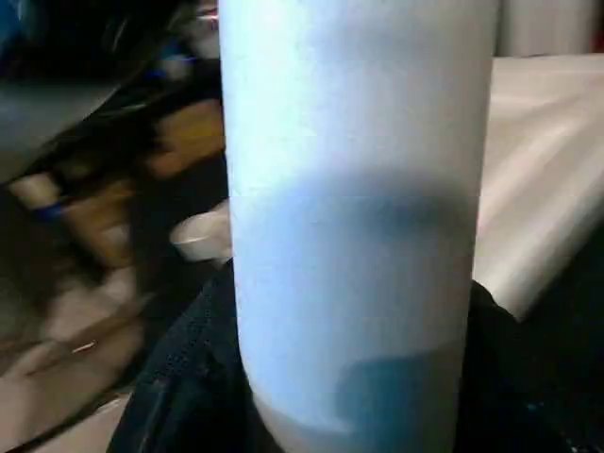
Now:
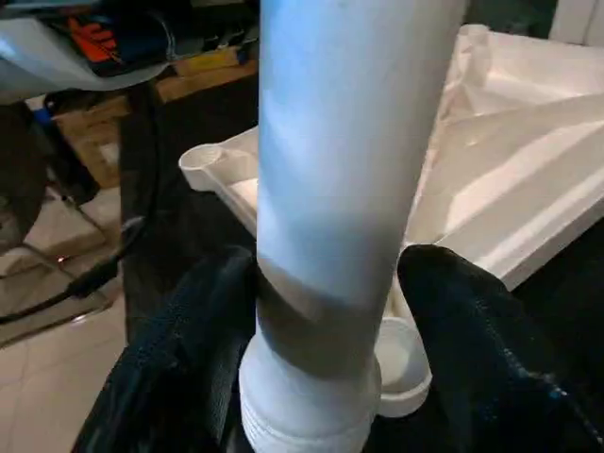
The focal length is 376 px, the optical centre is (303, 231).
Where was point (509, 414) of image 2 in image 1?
on the gripper
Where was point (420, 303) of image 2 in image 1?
on the gripper
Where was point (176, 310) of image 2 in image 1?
on the gripper
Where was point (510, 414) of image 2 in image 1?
on the gripper
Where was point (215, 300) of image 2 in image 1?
on the gripper
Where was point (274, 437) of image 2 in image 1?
out of view
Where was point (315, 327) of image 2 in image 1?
hidden
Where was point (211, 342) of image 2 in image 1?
on the gripper
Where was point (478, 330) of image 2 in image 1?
on the gripper
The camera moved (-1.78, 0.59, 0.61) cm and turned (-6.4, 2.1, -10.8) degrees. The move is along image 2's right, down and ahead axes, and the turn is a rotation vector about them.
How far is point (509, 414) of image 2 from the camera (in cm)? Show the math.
Same point in image 1: it moves with the camera, so can't triangulate
Depth ≈ 6.2 cm
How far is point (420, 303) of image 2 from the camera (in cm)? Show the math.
Same point in image 1: it moves with the camera, so can't triangulate
Depth ≈ 8.9 cm
